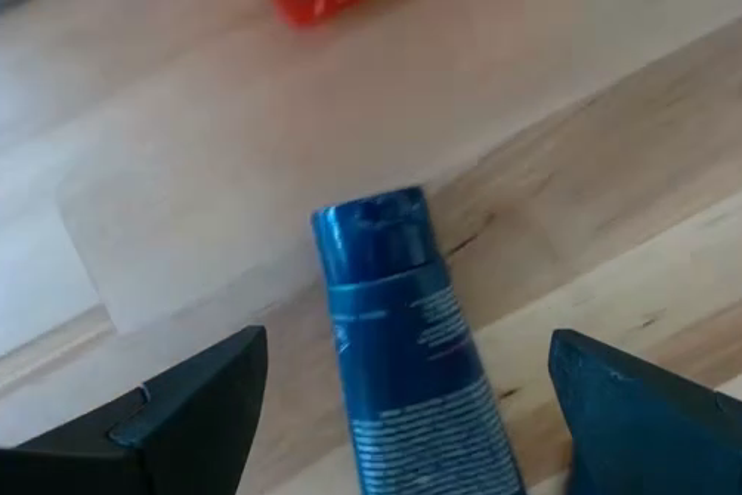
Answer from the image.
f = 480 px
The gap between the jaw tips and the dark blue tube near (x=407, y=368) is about 5 mm.
